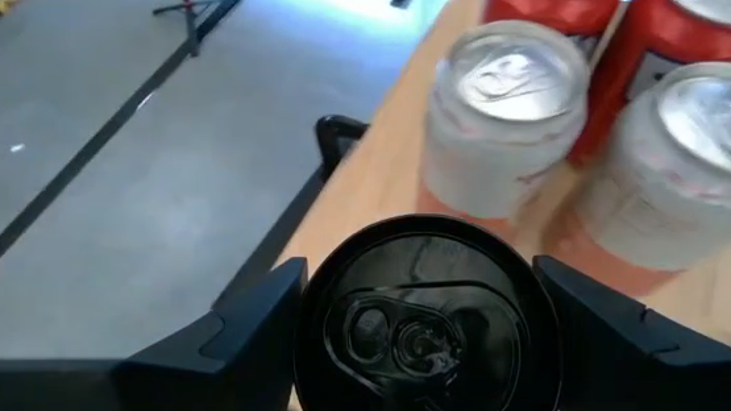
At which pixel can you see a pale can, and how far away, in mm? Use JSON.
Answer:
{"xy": [507, 104], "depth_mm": 162}

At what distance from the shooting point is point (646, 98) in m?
0.160

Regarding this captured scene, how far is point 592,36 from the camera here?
20.4 centimetres

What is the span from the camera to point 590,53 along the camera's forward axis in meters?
0.213

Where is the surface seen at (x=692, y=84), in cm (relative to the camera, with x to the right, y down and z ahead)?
(12.2, -4.5, 15.7)

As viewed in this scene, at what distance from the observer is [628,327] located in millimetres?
68

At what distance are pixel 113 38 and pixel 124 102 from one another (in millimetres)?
407

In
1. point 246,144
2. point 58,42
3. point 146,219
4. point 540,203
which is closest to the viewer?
point 540,203

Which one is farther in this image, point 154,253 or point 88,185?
point 88,185

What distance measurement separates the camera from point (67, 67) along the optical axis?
1793mm

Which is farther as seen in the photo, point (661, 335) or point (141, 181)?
point (141, 181)

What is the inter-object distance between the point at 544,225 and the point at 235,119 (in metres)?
1.510

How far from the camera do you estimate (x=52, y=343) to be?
1233 millimetres

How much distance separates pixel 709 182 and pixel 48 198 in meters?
1.822

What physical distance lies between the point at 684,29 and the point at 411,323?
0.616ft

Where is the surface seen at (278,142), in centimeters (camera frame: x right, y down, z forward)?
(-31.4, -22.6, 154.1)

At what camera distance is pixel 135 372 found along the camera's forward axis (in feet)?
0.145

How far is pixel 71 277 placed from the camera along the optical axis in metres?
1.332
